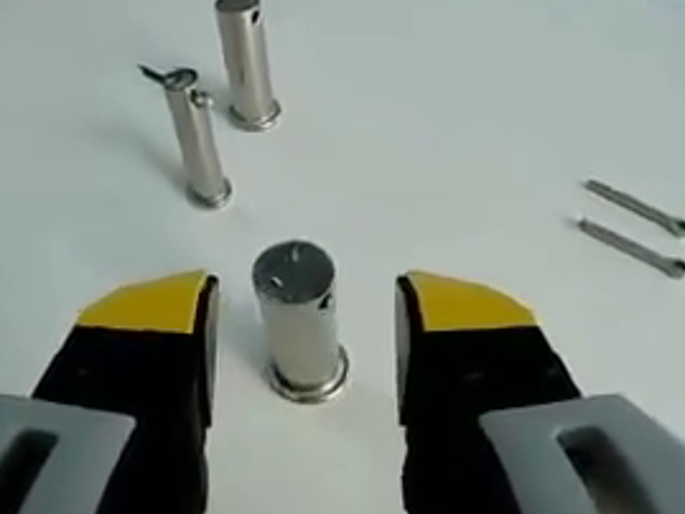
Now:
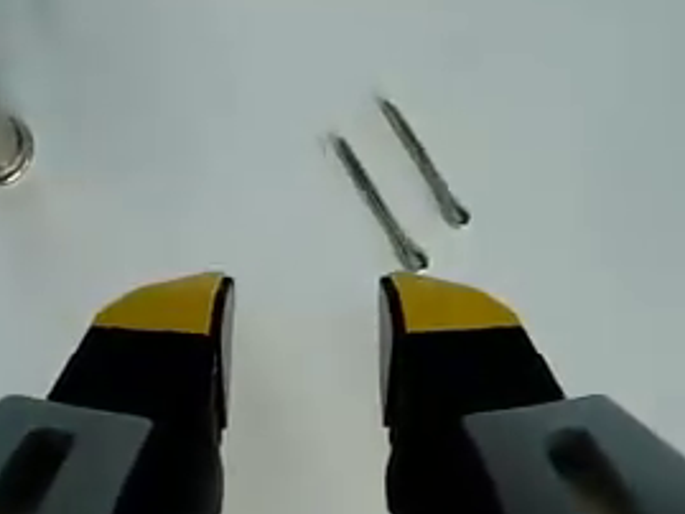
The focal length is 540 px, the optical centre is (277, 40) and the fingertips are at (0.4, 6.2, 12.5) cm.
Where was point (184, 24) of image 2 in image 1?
[397, 193]
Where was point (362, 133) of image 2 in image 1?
[591, 208]
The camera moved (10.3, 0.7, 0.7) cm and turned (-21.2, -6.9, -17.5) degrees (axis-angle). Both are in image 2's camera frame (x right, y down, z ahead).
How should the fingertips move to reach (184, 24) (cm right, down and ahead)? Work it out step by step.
Match in image 1: (397, 193)
Lens distortion: small
With the camera's turn undone = (397, 193) rotated by (21.2, 6.9, 17.5) degrees = (439, 32)
Shift in x = 439 - 184 = 255 px
Pixels from centre = 439 - 277 = 162 px
Depth = (focal length × move right - pixels from centre × move ahead) / shift = (540 × 10.3 - 162 × 0.7) / 255 = (5562 - 113.4) / 255 = 5448.6 / 255 = 21.4 cm
Right of the camera = (x - centre x) × depth / focal length = (184 - 277) × 21.4 / 540 = -3.7 cm
Down from the camera = (y - centre y) × depth / focal length = (24 - 40) × 21.4 / 540 = -0.6 cm
Offset = (right, down, depth) - fingertips = (-3.7, -0.6, 21.4) - (0.4, 6.2, 12.5) = (-4.1, -6.8, 8.9) cm
Between the fingers? no
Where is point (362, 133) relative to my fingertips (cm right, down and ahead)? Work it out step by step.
Match in image 1: (591, 208)
Lens distortion: too large to triangulate
Estimated depth ≈ 18.5 cm
Right of the camera = (x - centre x) × depth / focal length = (362 - 277) × 18.5 / 540 = 2.9 cm
Down from the camera = (y - centre y) × depth / focal length = (133 - 40) × 18.5 / 540 = 3.2 cm
Offset = (right, down, depth) - fingertips = (2.9, 3.2, 18.5) - (0.4, 6.2, 12.5) = (2.5, -3.0, 6.0) cm
Between the fingers? no
